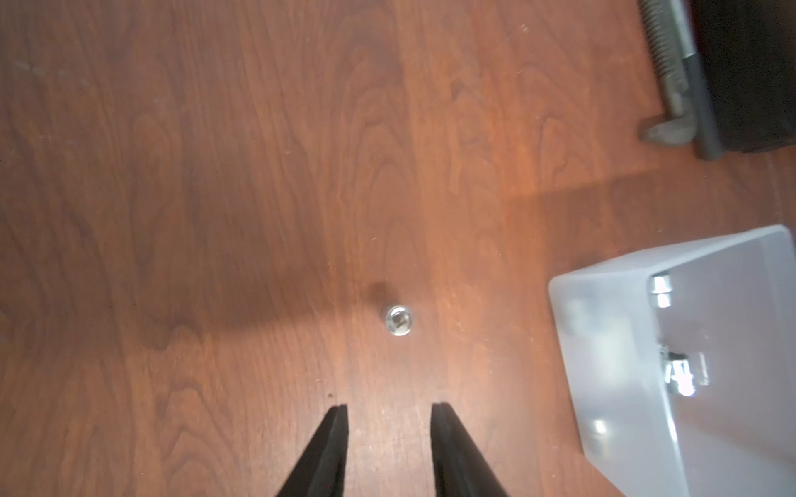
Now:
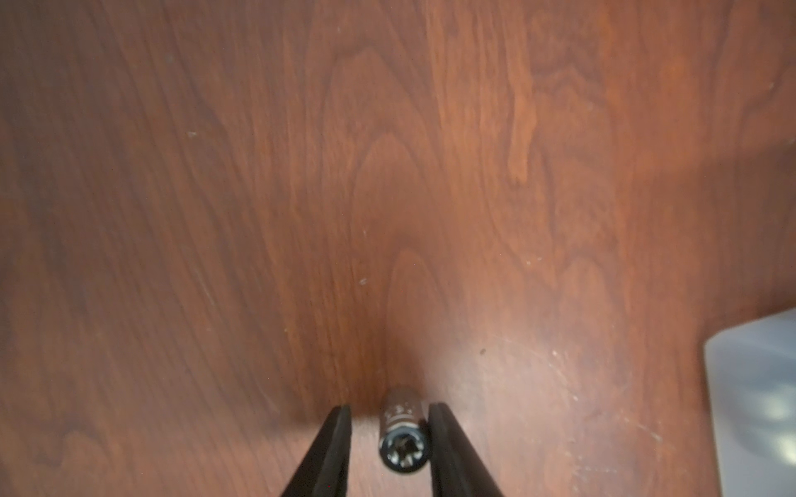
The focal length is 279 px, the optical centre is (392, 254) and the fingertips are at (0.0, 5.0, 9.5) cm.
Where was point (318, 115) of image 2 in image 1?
[355, 151]
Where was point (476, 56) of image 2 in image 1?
[433, 133]
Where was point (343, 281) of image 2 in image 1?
[363, 238]
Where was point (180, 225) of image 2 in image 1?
[273, 199]
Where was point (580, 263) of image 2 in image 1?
[485, 238]
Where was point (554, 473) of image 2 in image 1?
[478, 360]
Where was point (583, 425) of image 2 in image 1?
[493, 331]
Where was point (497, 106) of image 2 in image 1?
[443, 157]
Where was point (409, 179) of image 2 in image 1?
[400, 187]
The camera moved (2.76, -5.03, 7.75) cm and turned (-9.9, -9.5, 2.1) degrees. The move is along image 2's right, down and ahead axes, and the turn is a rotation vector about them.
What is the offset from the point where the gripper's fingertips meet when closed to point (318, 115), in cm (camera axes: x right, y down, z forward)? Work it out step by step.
In image 1: (355, 151)
Lens distortion: small
Corrected for the turn = (355, 151) rotated by (9.9, 9.5, -2.1) degrees = (395, 94)
Parallax in x = 395 − 318 = 77 px
Pixels from centre = 395 − 392 = 3 px
Depth = (focal length × move right − pixels from centre × move ahead) / parallax = (279 × 2.76 − 3 × 7.75) / 77 = (770.04 − 23.25) / 77 = 746.79 / 77 = 9.7 cm
Right of the camera ≈ -2.6 cm
Down from the camera ≈ -4.6 cm
From the fingertips = (right, down, depth) − fingertips = (-2.6, -4.6, 9.7) − (0.0, 5.0, 9.5) = (-2.6, -9.6, 0.2) cm
Between the fingers? no
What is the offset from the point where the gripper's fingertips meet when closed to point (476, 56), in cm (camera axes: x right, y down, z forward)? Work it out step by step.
In image 1: (433, 133)
Lens distortion: small
Corrected for the turn = (433, 133) rotated by (9.9, 9.5, -2.1) degrees = (483, 61)
Parallax in x = 483 − 476 = 7 px, too small to triangulate
Estimated depth ≈ 9.4 cm
Right of the camera ≈ 2.9 cm
Down from the camera ≈ -6.3 cm
From the fingertips = (right, down, depth) − fingertips = (2.9, -6.3, 9.4) − (0.0, 5.0, 9.5) = (2.9, -11.3, -0.1) cm
Between the fingers? no
